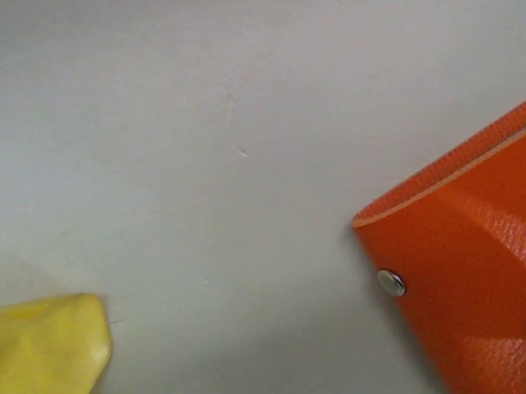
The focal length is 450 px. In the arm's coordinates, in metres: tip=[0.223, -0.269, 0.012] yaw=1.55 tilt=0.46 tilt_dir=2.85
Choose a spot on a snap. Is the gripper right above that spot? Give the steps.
Snap: pixel (390, 284)
Going straight down, the gripper lands at: (315, 298)
Error right in the image ≈ 0.014 m
Error up in the image ≈ 0.005 m
Image right, in the arm's axes = (cos(yaw), sin(yaw)) = (cos(1.55), sin(1.55)) = (0.021, 1.000)
Image up, in the arm's axes = (-sin(yaw), cos(yaw)) = (-1.000, 0.021)
Move = error right × image right + error up × image up = 0.014 × (0.021, 1.000) + 0.005 × (-1.000, 0.021) = (-0.005, 0.014) m
New position = tip + move = (0.223, -0.269) + (-0.005, 0.014) = (0.218, -0.255) m
Distance to move = √((-0.005)² + 0.014²) = 0.015 m
Lined up (within 0.02 m)? 0.015 < 0.02, so yes
